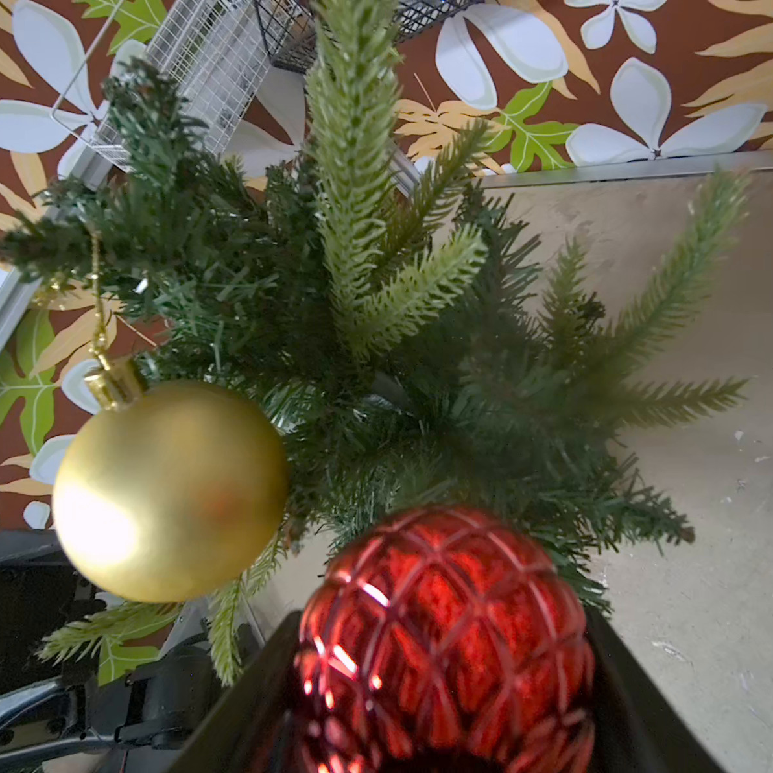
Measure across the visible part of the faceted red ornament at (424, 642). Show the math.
Real size ≈ 4.8 cm
Edges: (301, 642), (587, 642)
Size in the image = 587 - 301 = 286 px
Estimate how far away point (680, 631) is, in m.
0.315
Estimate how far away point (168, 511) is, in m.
0.108
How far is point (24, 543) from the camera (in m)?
0.263
